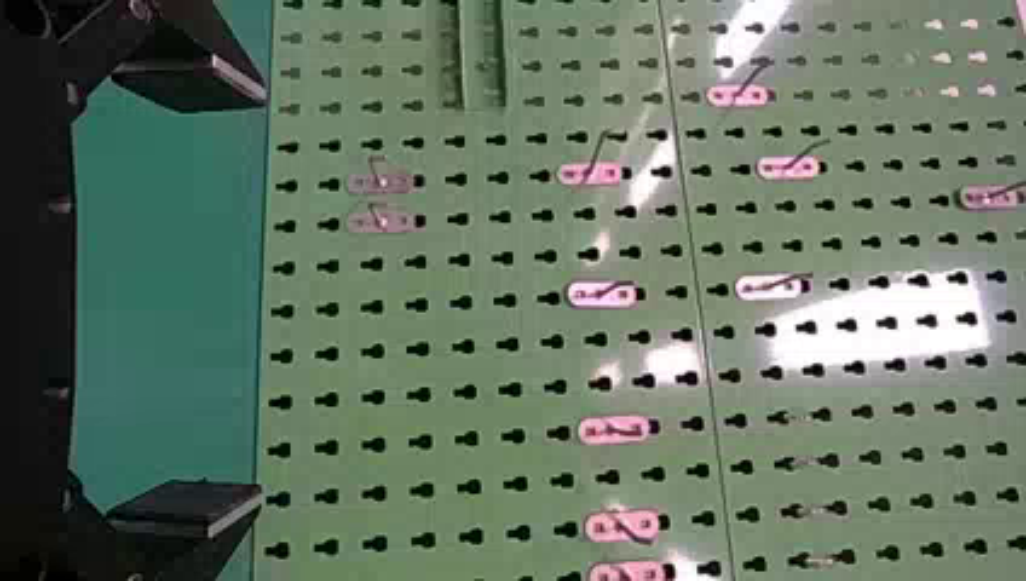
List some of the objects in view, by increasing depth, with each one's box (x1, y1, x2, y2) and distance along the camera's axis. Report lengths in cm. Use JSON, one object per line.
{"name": "pink pegboard hook", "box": [586, 508, 661, 545], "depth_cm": 55.3}
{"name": "pink pegboard hook", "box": [578, 416, 658, 445], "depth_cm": 56.4}
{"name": "green metal pegboard", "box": [256, 0, 1026, 581], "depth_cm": 58.9}
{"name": "pink pegboard hook", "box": [566, 281, 639, 310], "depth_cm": 59.1}
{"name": "pink pegboard hook", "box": [559, 162, 622, 186], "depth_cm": 62.6}
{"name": "pink pegboard hook", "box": [757, 155, 823, 182], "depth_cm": 64.1}
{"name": "pink pegboard hook", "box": [961, 182, 1026, 211], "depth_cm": 65.1}
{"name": "green metal bracket", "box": [457, 0, 506, 111], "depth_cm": 65.8}
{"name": "pink pegboard hook", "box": [707, 85, 770, 109], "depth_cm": 66.2}

